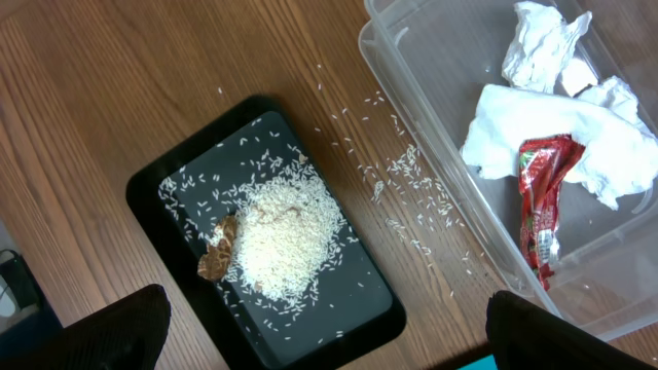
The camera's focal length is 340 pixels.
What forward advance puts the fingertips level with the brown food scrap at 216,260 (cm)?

20.7 cm.

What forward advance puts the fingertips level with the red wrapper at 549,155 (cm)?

20.7 cm.

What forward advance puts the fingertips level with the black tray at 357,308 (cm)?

19.5 cm.

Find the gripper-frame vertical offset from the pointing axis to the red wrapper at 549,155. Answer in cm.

3.3 cm down.

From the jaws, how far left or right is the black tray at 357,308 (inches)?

1.1 in right.

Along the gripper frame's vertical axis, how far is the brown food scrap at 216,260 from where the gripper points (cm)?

15.0 cm down.

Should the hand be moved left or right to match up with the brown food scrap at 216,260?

Left.

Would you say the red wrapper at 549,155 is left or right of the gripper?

Right.

